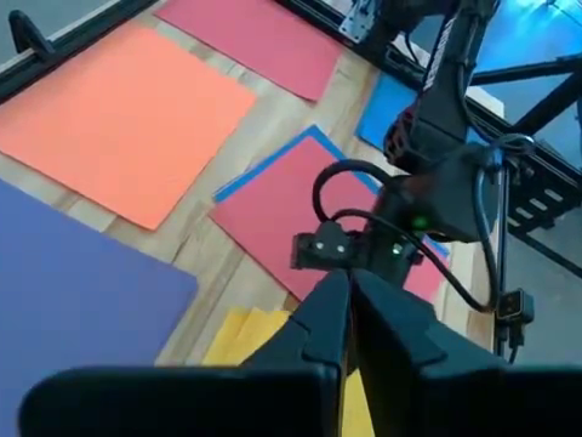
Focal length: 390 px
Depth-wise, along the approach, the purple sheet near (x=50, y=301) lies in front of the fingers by 23.2 cm.
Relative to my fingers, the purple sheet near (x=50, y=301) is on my left.
